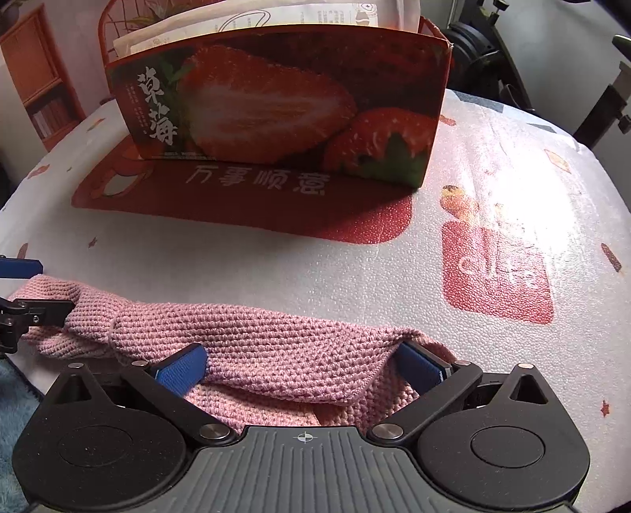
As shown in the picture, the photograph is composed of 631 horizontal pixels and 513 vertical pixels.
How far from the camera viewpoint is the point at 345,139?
0.693 feet

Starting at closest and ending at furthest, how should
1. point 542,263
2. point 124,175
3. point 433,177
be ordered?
1. point 542,263
2. point 433,177
3. point 124,175

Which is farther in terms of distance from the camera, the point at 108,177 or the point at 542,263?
the point at 108,177

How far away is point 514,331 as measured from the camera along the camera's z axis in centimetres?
15.2

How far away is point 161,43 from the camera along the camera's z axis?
172 mm

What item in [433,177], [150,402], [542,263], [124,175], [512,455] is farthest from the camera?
[124,175]

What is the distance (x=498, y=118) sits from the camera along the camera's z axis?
324 millimetres

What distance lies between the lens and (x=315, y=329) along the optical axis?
0.451 ft

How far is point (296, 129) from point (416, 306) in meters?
0.161

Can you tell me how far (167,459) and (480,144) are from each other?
38.2 centimetres

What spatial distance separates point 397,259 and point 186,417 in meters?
0.165

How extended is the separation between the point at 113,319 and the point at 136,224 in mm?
124

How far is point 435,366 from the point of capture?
9.6 cm

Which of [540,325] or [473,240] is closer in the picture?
[540,325]

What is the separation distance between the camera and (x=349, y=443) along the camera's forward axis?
0.178ft

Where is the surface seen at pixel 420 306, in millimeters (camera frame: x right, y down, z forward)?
(73, 19, 170)

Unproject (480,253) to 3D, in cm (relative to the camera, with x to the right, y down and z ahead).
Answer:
(13.2, -1.6, 18.8)

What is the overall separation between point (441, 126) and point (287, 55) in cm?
22.6

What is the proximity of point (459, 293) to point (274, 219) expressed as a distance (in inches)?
5.63

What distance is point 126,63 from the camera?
7.19 inches

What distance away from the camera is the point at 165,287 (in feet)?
0.630

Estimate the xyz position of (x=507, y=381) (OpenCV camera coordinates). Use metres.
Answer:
(0.062, 0.032, 0.069)

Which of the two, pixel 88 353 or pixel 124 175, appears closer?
pixel 88 353
